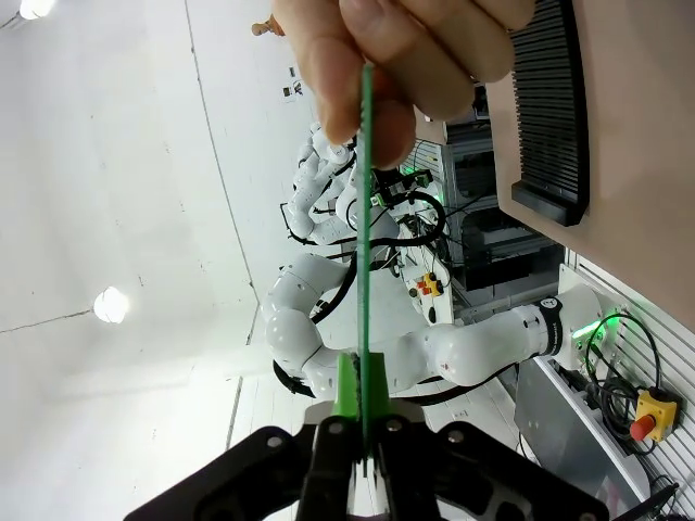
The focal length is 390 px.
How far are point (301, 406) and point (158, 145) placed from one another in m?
3.631

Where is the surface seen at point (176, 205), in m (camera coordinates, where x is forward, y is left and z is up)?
(4.801, 2.302, 0.862)

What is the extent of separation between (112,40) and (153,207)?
2369 mm

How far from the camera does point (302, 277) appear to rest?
0.837 metres

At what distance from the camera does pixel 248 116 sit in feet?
14.901

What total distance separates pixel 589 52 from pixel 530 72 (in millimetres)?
141

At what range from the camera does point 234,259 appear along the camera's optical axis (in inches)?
208.05

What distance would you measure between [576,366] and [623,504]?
0.345 meters

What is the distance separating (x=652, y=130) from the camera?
34.6cm

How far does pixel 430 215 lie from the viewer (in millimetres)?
1802

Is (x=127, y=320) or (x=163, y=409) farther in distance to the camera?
(x=127, y=320)

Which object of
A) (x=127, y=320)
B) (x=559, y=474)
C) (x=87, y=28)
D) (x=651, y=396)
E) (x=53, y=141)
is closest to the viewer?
(x=651, y=396)

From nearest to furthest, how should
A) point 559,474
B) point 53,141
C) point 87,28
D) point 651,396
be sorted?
point 651,396 < point 559,474 < point 87,28 < point 53,141

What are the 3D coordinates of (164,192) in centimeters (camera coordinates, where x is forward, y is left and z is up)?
(469.5, 244.4, 102.7)

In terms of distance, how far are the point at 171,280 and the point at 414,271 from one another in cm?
398.4

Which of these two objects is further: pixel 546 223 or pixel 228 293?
pixel 228 293

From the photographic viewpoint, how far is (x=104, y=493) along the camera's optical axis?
253.3cm

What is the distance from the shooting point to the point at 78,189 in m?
4.370

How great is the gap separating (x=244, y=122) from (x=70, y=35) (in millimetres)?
2866

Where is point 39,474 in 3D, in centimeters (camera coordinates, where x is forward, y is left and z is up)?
(266.0, 316.3, -208.4)

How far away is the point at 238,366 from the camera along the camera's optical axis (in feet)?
13.783

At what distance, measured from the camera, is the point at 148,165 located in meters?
4.503

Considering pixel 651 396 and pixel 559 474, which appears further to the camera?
pixel 559 474
